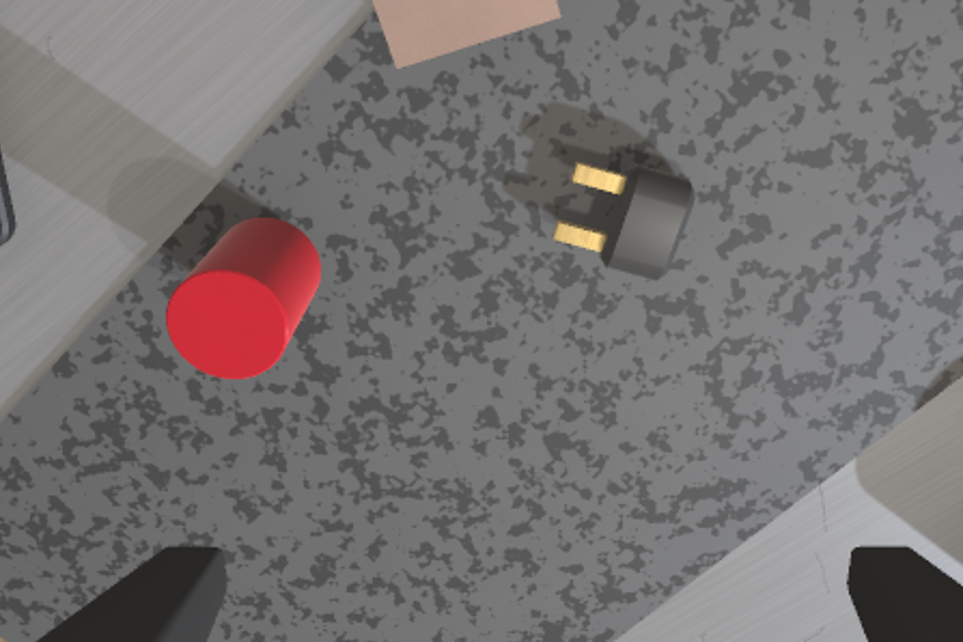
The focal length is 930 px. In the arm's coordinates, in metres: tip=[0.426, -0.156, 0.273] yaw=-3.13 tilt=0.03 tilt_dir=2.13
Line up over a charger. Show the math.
Charger: pixel (634, 218)
Spot straight below the gripper: (527, 103)
Offset right in the image ≈ 0.037 m
Offset up in the image ≈ -0.036 m
Image right, in the arm's axes = (cos(yaw), sin(yaw)) = (cos(-3.13), sin(-3.13)) = (-1.000, -0.012)
Image up, in the arm's axes = (-sin(yaw), cos(yaw)) = (0.012, -1.000)
Move = offset right × image right + offset up × image up = 0.037 × (-1.000, -0.012) + (-0.036) × (0.012, -1.000) = (-0.037, 0.036) m
Target = tip + move = (0.426, -0.156) + (-0.037, 0.036) = (0.389, -0.120) m
Length of the move = √((-0.037)² + 0.036²) = 0.052 m
Already lined up (within 0.02 m)? 0.052 ≥ 0.02, so no
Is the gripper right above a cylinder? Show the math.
Cylinder: pixel (244, 298)
Spot straight below the gripper: (527, 103)
Offset right in the image ≈ -0.088 m
Offset up in the image ≈ -0.050 m
Image right, in the arm's axes = (cos(yaw), sin(yaw)) = (cos(-3.13), sin(-3.13)) = (-1.000, -0.012)
Image up, in the arm's axes = (-sin(yaw), cos(yaw)) = (0.012, -1.000)
Move = offset right × image right + offset up × image up = -0.088 × (-1.000, -0.012) + (-0.050) × (0.012, -1.000) = (0.087, 0.051) m
Target = tip + move = (0.426, -0.156) + (0.087, 0.051) = (0.513, -0.105) m
Length of the move = √(0.087² + 0.051²) = 0.101 m
Lined up (within 0.02 m)? 0.101 ≥ 0.02, so no
